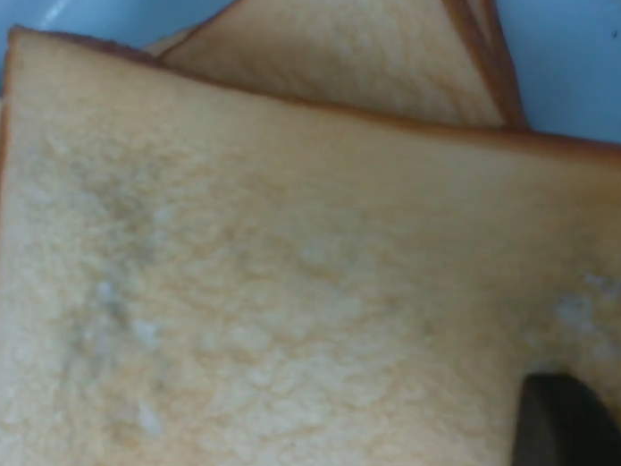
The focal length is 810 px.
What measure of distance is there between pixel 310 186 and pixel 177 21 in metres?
0.07

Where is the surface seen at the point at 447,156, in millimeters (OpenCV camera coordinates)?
(18, -10, 105)

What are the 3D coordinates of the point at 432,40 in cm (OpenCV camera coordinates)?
(1.8, -2.9, 12.1)

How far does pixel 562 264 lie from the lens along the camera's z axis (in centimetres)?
10.1

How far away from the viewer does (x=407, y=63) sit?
122mm

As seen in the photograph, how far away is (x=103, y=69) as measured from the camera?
4.69 inches

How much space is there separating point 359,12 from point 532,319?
5.3 cm

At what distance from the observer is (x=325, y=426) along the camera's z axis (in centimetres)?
11.2

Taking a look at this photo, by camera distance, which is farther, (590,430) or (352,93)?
(352,93)

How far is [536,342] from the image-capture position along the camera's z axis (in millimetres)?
103

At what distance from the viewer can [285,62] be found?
127 millimetres

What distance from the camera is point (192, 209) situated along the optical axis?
117 mm

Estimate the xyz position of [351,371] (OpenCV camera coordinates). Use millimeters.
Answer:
(6, 19, 111)

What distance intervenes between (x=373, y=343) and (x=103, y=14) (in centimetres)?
9.6

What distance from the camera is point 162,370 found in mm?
117

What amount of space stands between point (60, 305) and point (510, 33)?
94mm

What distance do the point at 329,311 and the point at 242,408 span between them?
0.02 m

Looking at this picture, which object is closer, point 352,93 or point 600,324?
point 600,324

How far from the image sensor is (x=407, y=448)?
4.27 inches
